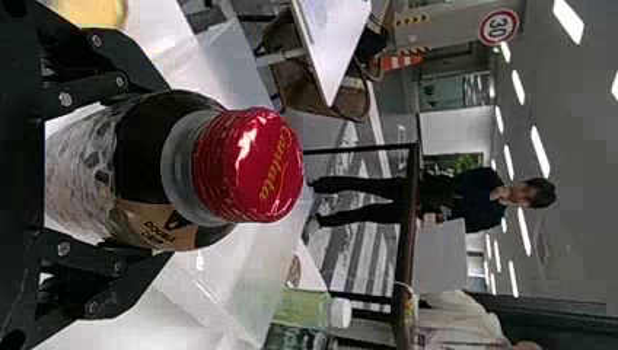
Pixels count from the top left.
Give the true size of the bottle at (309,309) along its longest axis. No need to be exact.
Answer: 0.10 m
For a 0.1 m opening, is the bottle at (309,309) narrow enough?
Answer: yes
